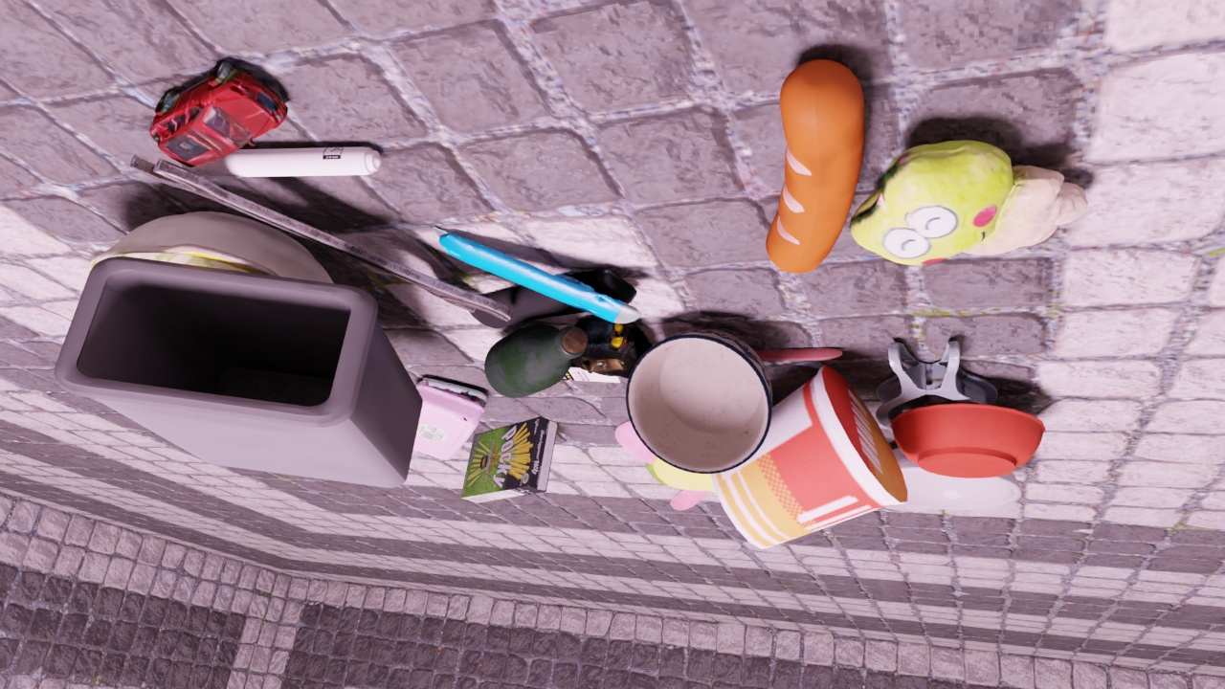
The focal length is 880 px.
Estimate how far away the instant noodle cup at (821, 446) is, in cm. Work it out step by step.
Edge pixels: (727, 515), (879, 427)
Physical span: about 14.7 cm
Span in pixels = sqrt((879 - 727)^2 + (515 - 427)^2) = 176 px
Depth = focal length * physical span / span in pixels = 880 * 14.7 / 176 = 73.5 cm
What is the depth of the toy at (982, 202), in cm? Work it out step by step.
Edge pixels: (849, 225), (1085, 192)
Physical span: about 12.7 cm
Span in pixels = sqrt((1085 - 849)^2 + (225 - 192)^2) = 238 px
Depth = focal length * physical span / span in pixels = 880 * 12.7 / 238 = 47.0 cm
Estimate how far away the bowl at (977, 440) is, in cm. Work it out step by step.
Edge pixels: (893, 436), (1042, 436)
Physical span: about 12.6 cm
Span in pixels = 1042 - 893 = 149 px
Depth = focal length * physical span / span in pixels = 880 * 12.6 / 149 = 74.4 cm
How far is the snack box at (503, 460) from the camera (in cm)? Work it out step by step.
Edge pixels: (468, 459), (551, 459)
Physical span: about 9.7 cm
Span in pixels = 551 - 468 = 83 px
Depth = focal length * physical span / span in pixels = 880 * 9.7 / 83 = 102.8 cm
